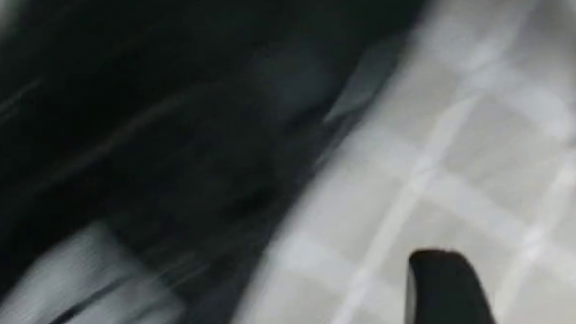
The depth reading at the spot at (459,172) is twelve inches.
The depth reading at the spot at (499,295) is twelve inches.
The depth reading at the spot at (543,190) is twelve inches.
